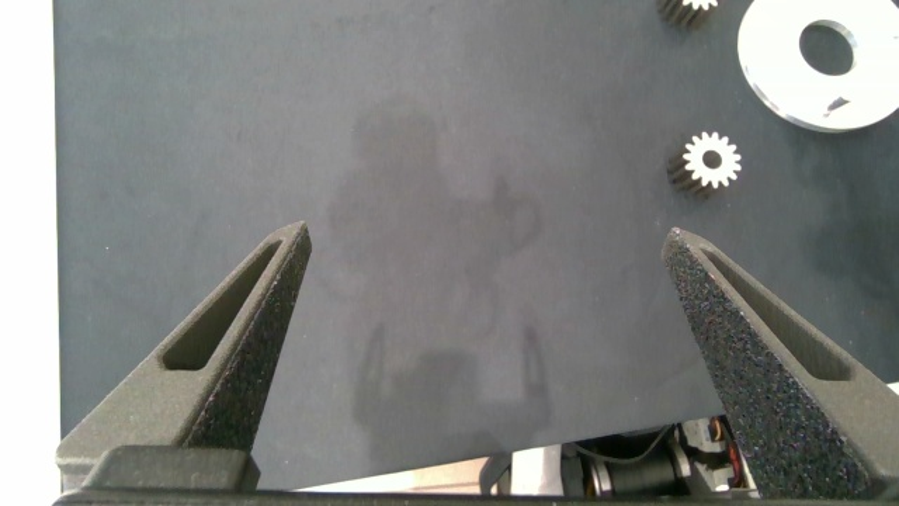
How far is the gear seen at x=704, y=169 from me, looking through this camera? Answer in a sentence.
The picture puts the gear seen at x=704, y=169 at a depth of 328 mm.
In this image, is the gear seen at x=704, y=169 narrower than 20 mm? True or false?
false
